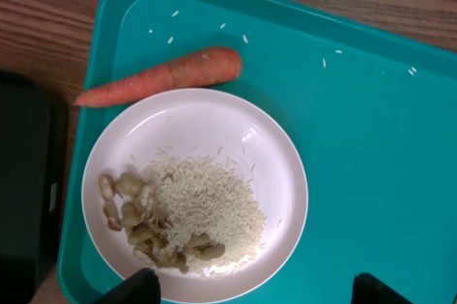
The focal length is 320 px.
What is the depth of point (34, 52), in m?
0.247
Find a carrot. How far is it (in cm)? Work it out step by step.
Location: (208, 68)
Endpoints: (81, 93), (240, 60)
Apparent span = sqrt((240 - 81)^2 + (93 - 60)^2) = 162 px
Physical span ≈ 12.1 cm
Distance = focal length * physical span / apparent span = 320 * 12.1 / 162 = 23.9 cm
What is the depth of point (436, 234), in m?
0.309
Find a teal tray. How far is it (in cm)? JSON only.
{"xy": [405, 136], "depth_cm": 28.7}
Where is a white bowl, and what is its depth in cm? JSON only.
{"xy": [182, 120], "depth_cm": 25.9}
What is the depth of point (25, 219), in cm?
26.8
